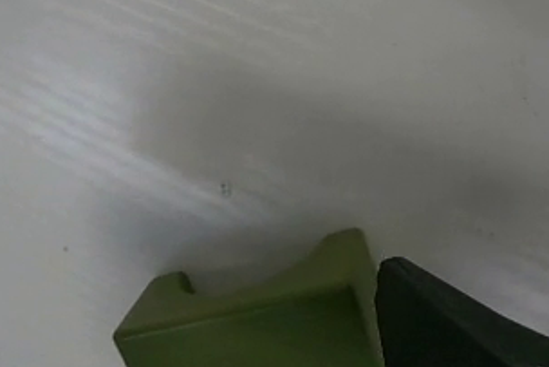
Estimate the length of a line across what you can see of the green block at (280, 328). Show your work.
Real size: about 5.9 cm
Endpoints: (121, 355), (372, 313)
Size in pixels = sqrt((372 - 121)^2 + (355 - 313)^2) = 254 px
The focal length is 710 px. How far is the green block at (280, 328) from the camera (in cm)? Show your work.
Distance from the camera = focal length * real size / size in pixels = 710 * 5.9 / 254 = 16.5 cm
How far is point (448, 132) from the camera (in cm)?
15.7
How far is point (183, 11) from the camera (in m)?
0.17
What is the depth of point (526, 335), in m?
0.10
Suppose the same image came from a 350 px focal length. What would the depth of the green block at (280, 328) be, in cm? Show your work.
Distance from the camera = focal length * real size / size in pixels = 350 * 5.9 / 254 = 8.1 cm
